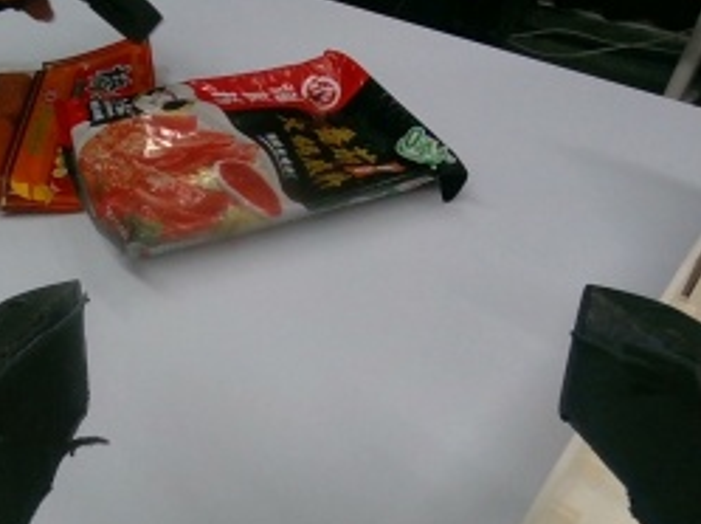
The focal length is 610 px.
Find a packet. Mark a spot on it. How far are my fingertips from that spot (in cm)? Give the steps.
Where the fingertips would meet: pixel (311, 325), depth ≈ 11.2 cm
Packet: pixel (218, 156), depth ≈ 33.8 cm
Ahead = object depth − fingertip depth = 33.8 − 11.2 = 22.6 cm
Right of the fingertips ≈ -3.4 cm
Down from the fingertips ≈ -8.0 cm
Total distance = √(ahead² + right² + down²) = √(22.6² + (-3.4)² + (-8.0)²) = 24.2 cm
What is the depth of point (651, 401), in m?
0.075
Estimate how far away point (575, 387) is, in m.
0.090
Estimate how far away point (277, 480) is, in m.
0.232
